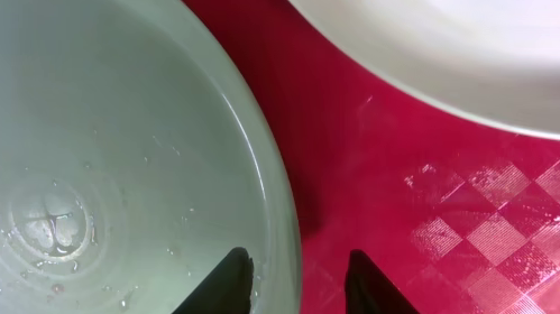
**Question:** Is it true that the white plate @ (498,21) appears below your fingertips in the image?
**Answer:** No.

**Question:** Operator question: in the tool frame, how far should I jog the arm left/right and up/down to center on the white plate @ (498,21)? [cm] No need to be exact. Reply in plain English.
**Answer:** The sideways and vertical offset from the gripper's axis to the white plate @ (498,21) is 5 centimetres to the right and 6 centimetres up.

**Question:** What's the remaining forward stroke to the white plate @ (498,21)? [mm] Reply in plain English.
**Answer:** Along the tool axis, the white plate @ (498,21) sits beyond the tool tip by 24 millimetres.

